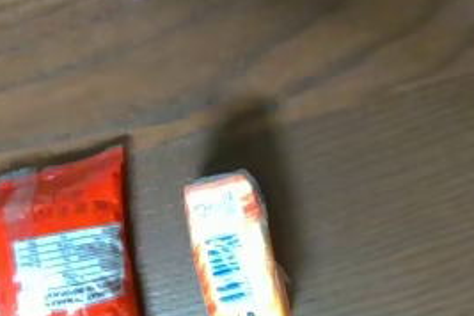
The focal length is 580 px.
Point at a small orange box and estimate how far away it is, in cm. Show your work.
Pixel: (240, 281)
Opposite edges: (200, 286), (278, 266)
Apparent span = √((278 − 200)² + (286 − 266)²) = 81 px
Physical span ≈ 2.9 cm
Distance from the camera = focal length × physical span / apparent span = 580 × 2.9 / 81 = 20.8 cm
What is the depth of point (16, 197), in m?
0.242
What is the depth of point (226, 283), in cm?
20.9
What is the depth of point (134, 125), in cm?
26.0
